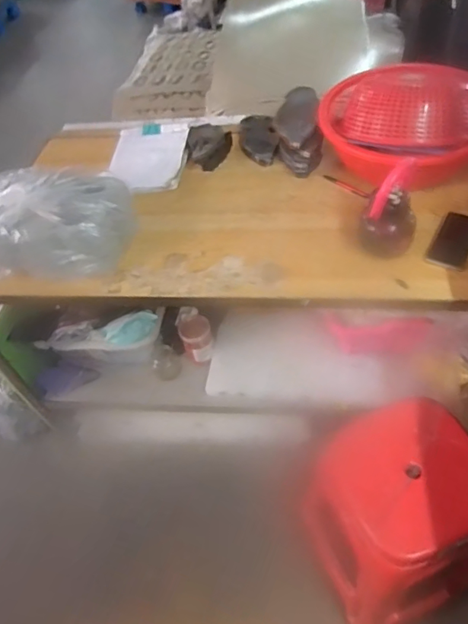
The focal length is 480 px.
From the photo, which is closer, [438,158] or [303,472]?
[438,158]

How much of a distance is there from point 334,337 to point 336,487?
1.348 ft

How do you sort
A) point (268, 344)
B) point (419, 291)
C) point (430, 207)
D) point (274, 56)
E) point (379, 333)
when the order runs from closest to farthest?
1. point (419, 291)
2. point (430, 207)
3. point (379, 333)
4. point (268, 344)
5. point (274, 56)

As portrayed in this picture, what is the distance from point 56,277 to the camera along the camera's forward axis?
1061 millimetres

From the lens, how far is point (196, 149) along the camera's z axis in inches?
48.61

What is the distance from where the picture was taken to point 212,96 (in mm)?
1848

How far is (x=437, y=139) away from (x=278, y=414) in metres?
0.832

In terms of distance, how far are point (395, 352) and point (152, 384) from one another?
72.6 cm

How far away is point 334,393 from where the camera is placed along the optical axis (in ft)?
4.217

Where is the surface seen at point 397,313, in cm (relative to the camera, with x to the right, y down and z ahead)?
(40.5, 0.1, 113.1)

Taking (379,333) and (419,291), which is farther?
(379,333)

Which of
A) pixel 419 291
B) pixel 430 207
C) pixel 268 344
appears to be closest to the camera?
pixel 419 291

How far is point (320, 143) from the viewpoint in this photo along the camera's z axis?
3.832 ft

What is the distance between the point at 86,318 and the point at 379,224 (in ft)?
2.819

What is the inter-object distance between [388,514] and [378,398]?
1.320 ft

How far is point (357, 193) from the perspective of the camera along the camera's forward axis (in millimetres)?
1117

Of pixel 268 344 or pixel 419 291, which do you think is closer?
pixel 419 291

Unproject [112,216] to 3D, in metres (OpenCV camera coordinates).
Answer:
(-0.255, -0.208, 1.057)

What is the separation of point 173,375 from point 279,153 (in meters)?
0.679

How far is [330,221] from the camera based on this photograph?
3.547 feet

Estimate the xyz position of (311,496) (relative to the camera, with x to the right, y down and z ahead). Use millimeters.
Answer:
(219, 506, 1302)

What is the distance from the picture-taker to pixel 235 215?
1.157m

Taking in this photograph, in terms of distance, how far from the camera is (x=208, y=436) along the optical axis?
1.490m
